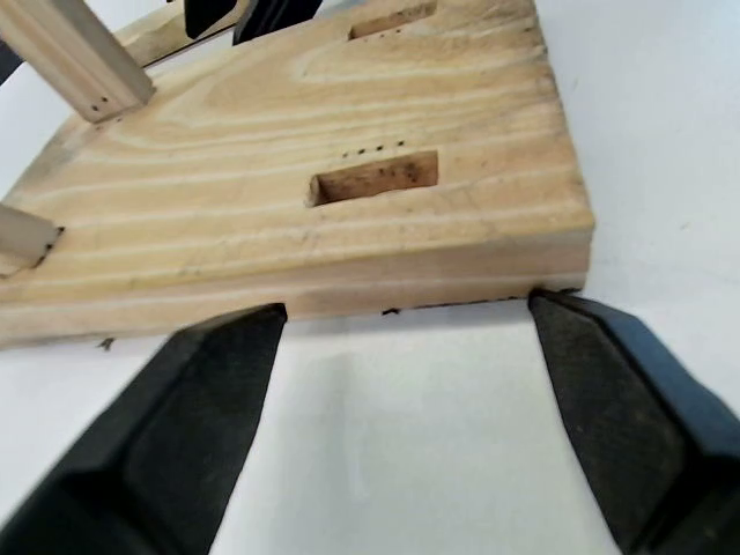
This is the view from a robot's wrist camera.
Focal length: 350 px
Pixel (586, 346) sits sixty-nine millimetres from the camera.
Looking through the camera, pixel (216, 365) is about sixty-eight millimetres away.
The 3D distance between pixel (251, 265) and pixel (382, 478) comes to sixty-nine millimetres.
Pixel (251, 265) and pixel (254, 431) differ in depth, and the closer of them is pixel (254, 431).
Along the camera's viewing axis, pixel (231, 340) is seventy-three millimetres out.
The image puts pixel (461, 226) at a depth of eighty-six millimetres.
